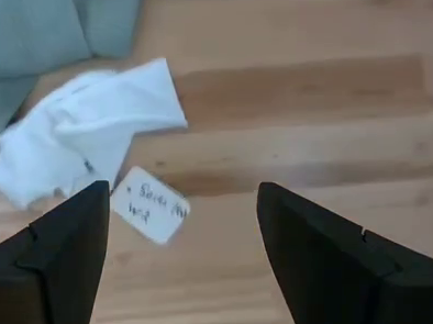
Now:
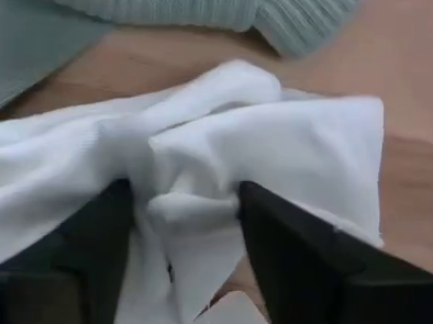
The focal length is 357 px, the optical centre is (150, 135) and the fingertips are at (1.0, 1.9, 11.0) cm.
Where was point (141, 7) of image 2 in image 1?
[43, 65]
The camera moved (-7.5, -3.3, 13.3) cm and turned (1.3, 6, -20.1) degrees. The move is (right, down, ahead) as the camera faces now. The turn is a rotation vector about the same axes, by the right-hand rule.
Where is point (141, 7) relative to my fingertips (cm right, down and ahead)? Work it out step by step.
In image 1: (43, 65)
Lens distortion: small
Corrected for the turn = (43, 65) rotated by (-1.3, -6, 20.1) degrees = (33, 31)
Parallax in x = 33 - 141 = -108 px
Pixels from centre = 33 - 150 = -117 px
Depth = (focal length × move right - pixels from centre × move ahead) / parallax = (357 × (-7.5) - (-117) × 13.3) / (-108) = (-2677.5 - (-1556.1)) / (-108) = -1121.4 / (-108) = 10.4 cm
Right of the camera = (x - centre x) × depth / focal length = (141 - 150) × 10.4 / 357 = -0.3 cm
Down from the camera = (y - centre y) × depth / focal length = (7 - 135) × 10.4 / 357 = -3.7 cm
From the fingertips = (right, down, depth) - fingertips = (-0.3, -3.7, 10.4) - (1.0, 1.9, 11.0) = (-1.3, -5.6, -0.6) cm
Would closing now pinch that exact spot? no
